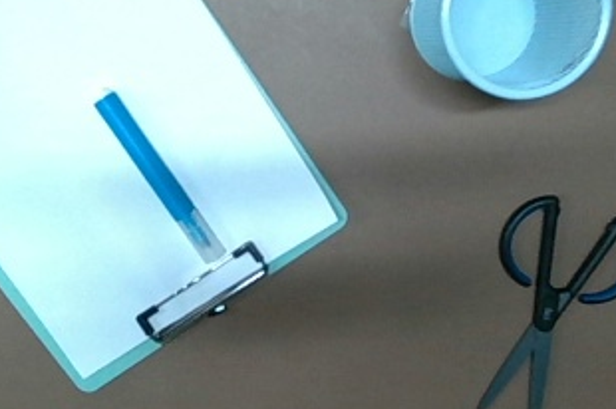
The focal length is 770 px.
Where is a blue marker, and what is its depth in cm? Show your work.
Pixel: (155, 171)
Endpoints: (104, 98), (218, 260)
Size in the image = √((218 - 104)² + (260 - 98)²) = 198 px
Physical size ≈ 13.0 cm
Distance from the camera = focal length · physical size / size in the image = 770 · 13.0 / 198 = 50.6 cm
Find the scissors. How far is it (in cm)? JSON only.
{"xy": [553, 300], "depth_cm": 52.4}
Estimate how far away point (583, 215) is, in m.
0.52
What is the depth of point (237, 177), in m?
0.51
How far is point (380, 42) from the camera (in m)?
0.50
